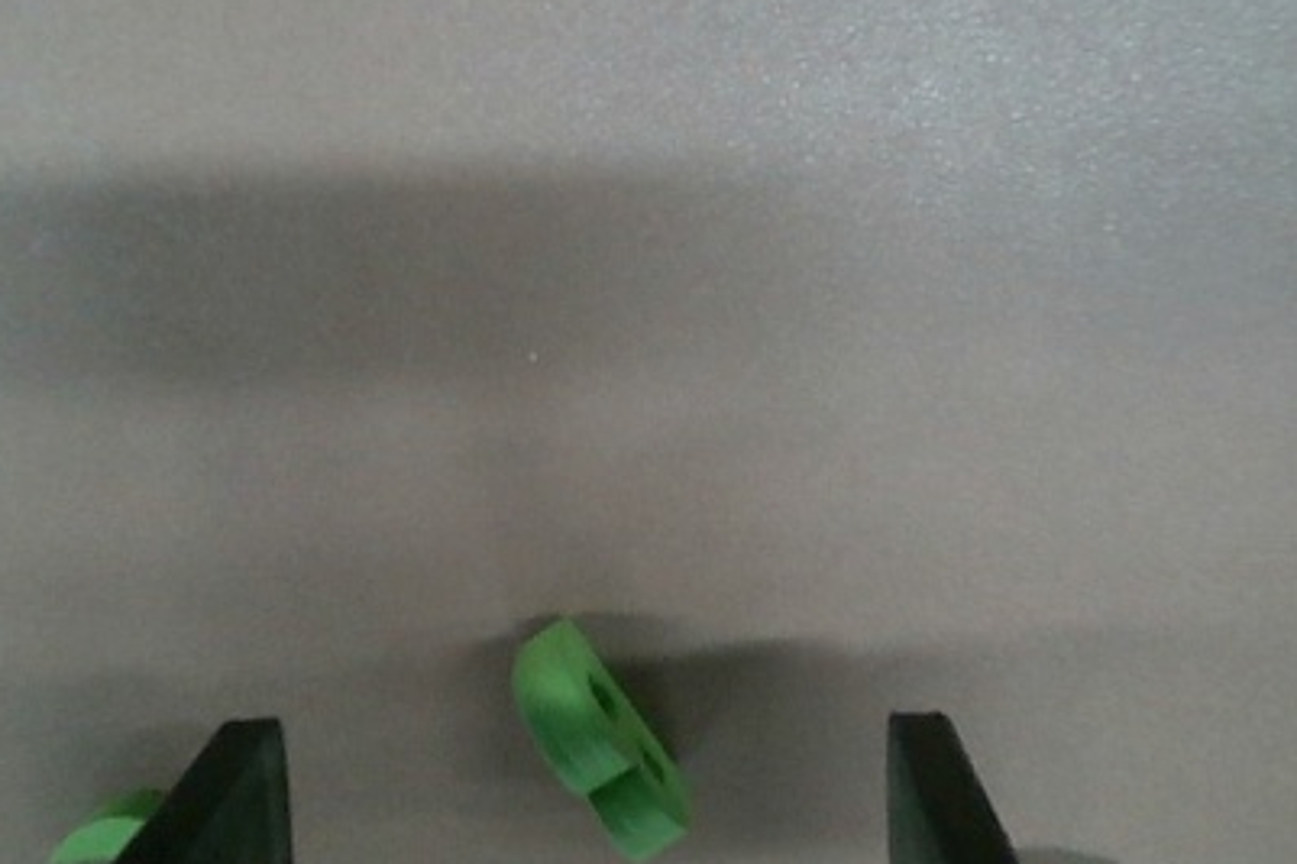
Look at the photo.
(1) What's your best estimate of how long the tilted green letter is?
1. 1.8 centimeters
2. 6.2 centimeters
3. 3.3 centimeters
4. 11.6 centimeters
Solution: 3.
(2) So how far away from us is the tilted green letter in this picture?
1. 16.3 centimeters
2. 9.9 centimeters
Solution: 1.
